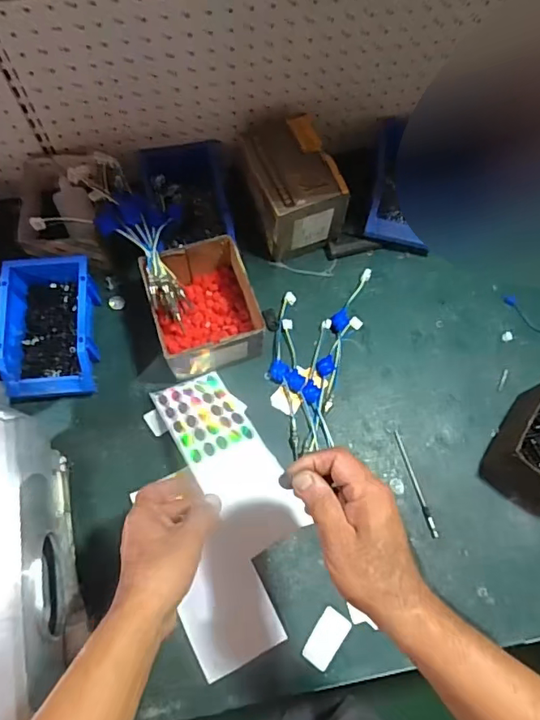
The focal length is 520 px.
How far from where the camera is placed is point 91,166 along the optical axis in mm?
720

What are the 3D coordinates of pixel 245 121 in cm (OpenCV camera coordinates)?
(-3.6, -34.4, 74.5)

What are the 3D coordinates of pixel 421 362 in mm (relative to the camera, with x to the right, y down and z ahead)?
(225, 3, 768)

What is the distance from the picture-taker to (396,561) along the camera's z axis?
37.6 cm

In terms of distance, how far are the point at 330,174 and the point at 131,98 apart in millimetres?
281

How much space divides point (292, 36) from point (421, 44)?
0.18m

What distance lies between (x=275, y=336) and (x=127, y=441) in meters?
0.26

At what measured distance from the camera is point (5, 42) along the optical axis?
585 mm

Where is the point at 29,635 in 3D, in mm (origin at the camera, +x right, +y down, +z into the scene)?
(-218, 250, 469)

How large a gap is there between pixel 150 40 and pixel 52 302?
369mm

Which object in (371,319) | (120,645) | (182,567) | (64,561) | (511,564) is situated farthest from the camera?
(371,319)

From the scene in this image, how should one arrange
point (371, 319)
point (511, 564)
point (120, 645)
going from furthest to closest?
point (371, 319)
point (511, 564)
point (120, 645)

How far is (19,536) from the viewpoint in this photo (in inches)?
19.14

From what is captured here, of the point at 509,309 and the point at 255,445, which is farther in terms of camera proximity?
the point at 509,309

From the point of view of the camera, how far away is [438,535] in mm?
677

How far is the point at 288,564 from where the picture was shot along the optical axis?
2.130 ft

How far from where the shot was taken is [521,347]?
0.76 m

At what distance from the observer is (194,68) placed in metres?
0.66

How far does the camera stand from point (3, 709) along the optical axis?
0.43 meters

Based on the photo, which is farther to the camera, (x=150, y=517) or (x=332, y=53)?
(x=332, y=53)

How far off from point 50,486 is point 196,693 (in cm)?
29.9

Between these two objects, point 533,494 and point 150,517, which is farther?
point 533,494

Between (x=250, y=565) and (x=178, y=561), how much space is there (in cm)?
24.4
